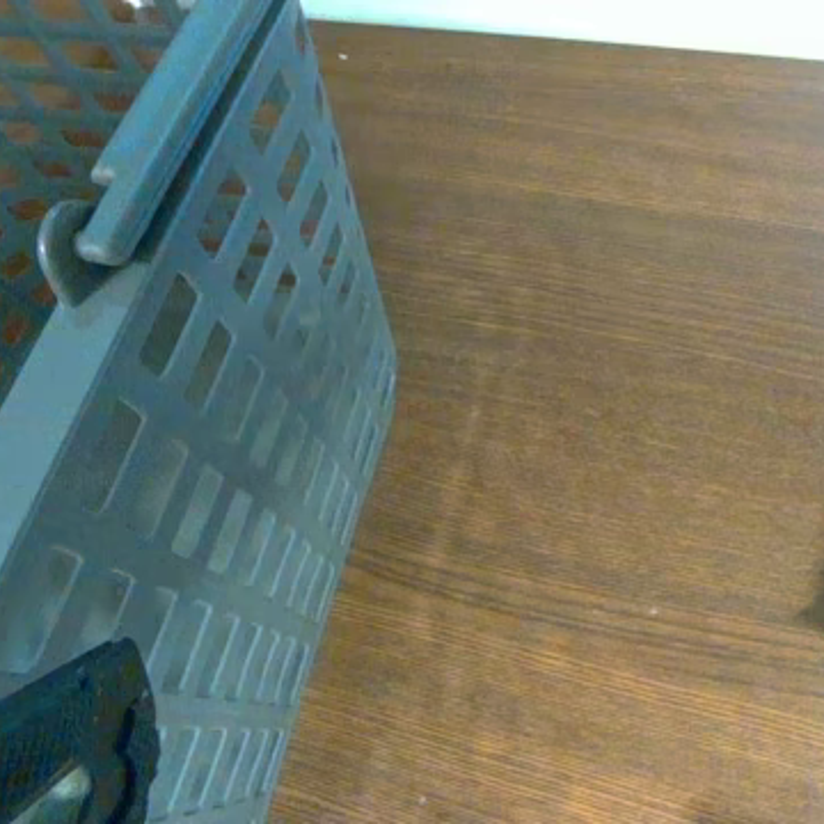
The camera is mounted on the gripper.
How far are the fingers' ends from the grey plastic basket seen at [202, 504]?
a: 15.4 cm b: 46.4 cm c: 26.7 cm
a
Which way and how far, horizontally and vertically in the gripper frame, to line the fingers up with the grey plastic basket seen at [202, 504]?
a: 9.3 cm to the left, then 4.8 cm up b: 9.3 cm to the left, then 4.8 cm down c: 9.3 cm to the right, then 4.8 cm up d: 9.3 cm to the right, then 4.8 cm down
b
